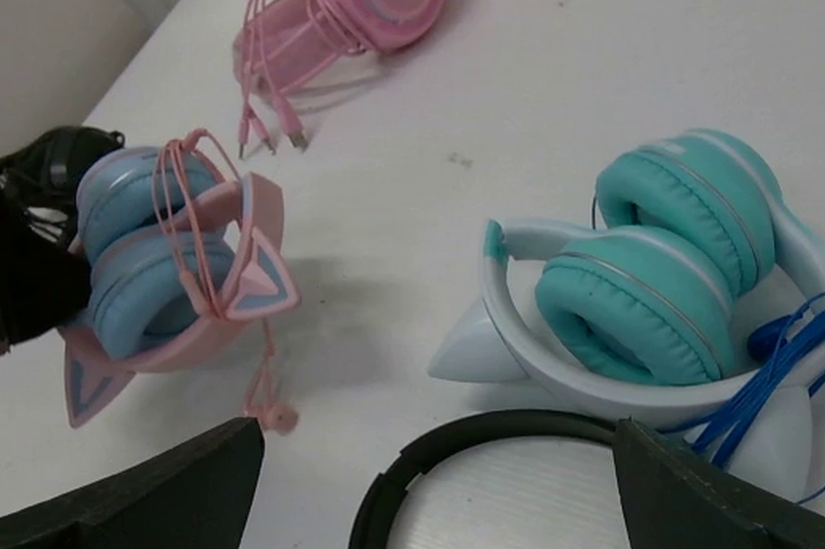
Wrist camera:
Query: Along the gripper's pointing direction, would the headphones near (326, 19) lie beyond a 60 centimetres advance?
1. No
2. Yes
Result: 1. No
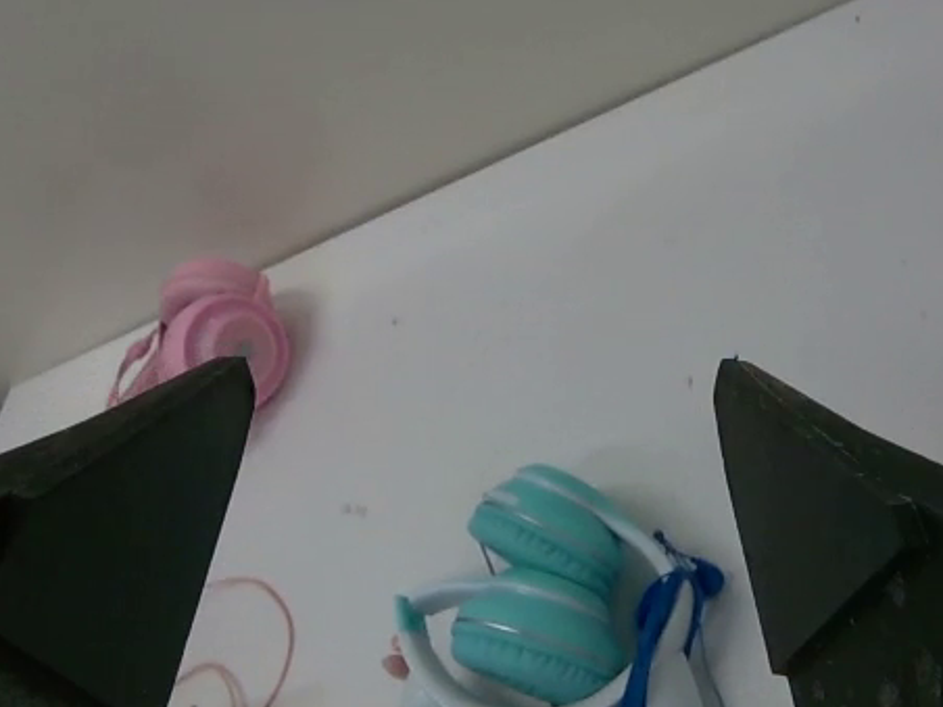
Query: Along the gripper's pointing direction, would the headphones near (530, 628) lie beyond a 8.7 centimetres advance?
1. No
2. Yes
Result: 1. No
